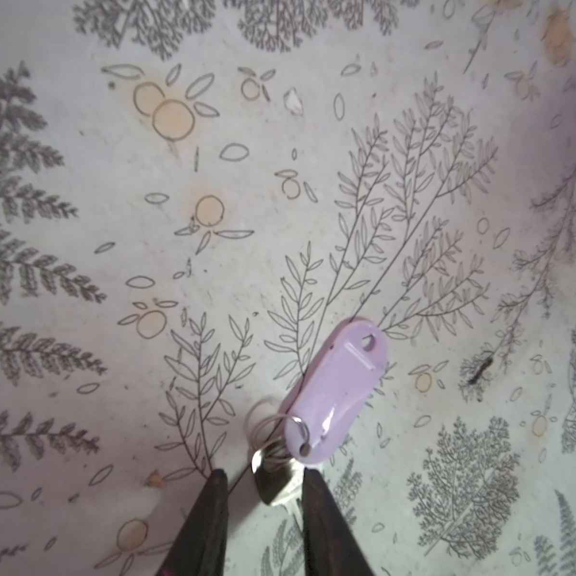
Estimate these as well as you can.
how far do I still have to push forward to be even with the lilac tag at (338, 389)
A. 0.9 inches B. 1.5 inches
A.
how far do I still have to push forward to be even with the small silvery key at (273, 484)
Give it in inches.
0.3 inches
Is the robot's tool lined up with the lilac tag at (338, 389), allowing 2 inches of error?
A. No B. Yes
B.
